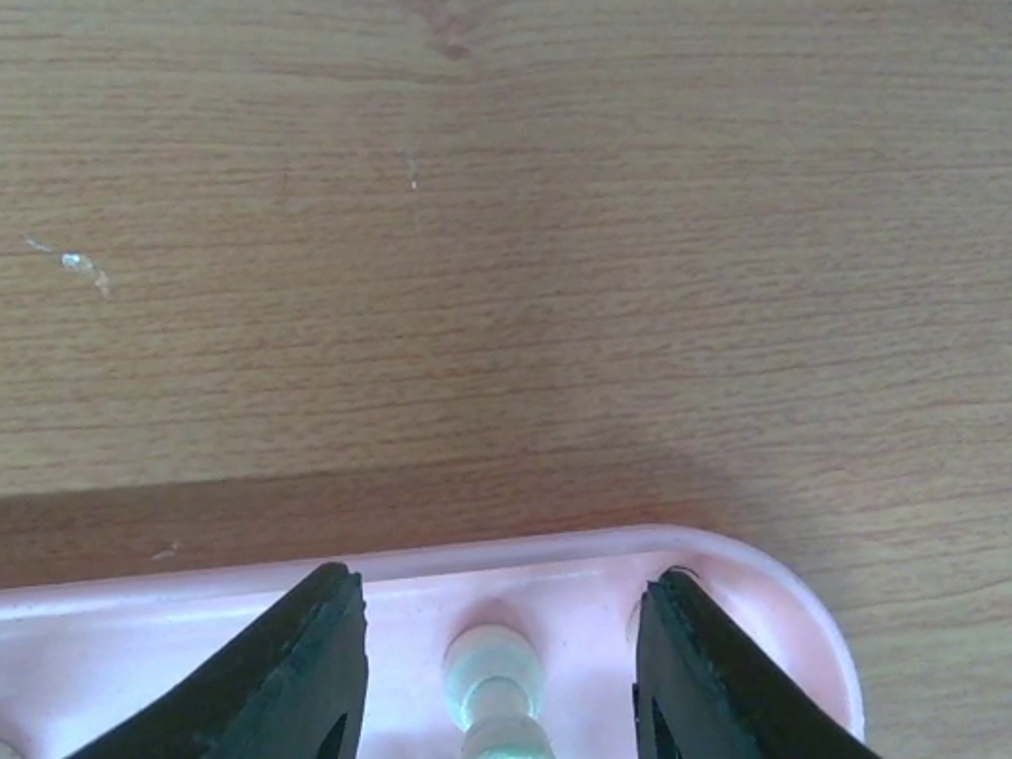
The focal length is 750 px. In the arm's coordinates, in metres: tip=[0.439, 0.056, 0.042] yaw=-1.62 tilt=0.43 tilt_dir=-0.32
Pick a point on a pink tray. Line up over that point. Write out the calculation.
Pink tray: pixel (35, 670)
Where the gripper would land: (494, 559)
Gap right in the picture ~ -0.072 m
Gap up in the picture ~ -0.019 m
Picture right, in the arm's axes = (cos(yaw), sin(yaw)) = (cos(-1.62), sin(-1.62)) = (-0.049, -0.999)
Picture up, in the arm's axes = (-sin(yaw), cos(yaw)) = (0.999, -0.049)
Move = gap right * picture right + gap up * picture up = -0.072 * (-0.049, -0.999) + (-0.019) * (0.999, -0.049) = (-0.015, 0.073) m
Goal = tip + move = (0.439, 0.056) + (-0.015, 0.073) = (0.424, 0.129) m
Distance to move = sqrt((-0.015)**2 + 0.073**2) = 0.075 m
Lined up before the move (within 0.02 m)? 0.075 >= 0.02, so no
